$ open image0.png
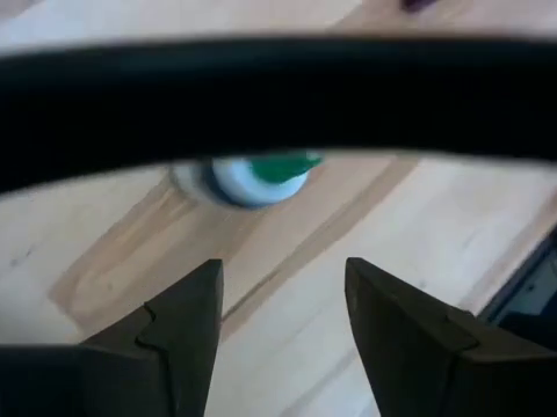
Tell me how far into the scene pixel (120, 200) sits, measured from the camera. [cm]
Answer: 18.7 cm
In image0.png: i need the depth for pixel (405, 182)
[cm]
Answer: 25.8 cm
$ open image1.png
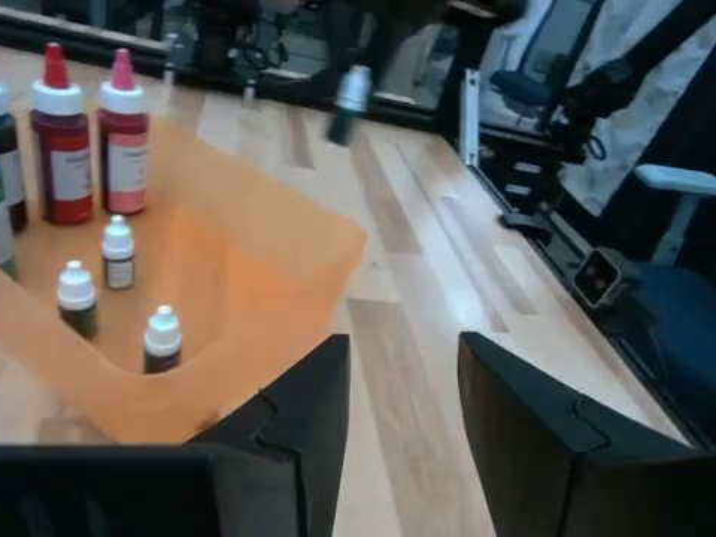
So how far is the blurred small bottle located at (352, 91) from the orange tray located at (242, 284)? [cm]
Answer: 15.8 cm
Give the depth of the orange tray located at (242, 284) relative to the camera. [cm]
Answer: 36.0 cm
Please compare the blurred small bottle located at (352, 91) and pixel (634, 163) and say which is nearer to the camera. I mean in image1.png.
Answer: the blurred small bottle located at (352, 91)
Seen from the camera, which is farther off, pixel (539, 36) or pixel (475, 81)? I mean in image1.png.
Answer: pixel (539, 36)
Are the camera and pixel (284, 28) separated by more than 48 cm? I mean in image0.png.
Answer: no
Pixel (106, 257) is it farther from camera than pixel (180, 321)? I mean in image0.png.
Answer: yes
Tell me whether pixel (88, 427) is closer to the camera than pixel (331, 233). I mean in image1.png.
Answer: yes
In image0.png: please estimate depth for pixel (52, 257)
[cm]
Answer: 17.7 cm
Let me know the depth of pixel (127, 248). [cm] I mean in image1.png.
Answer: 31.1 cm
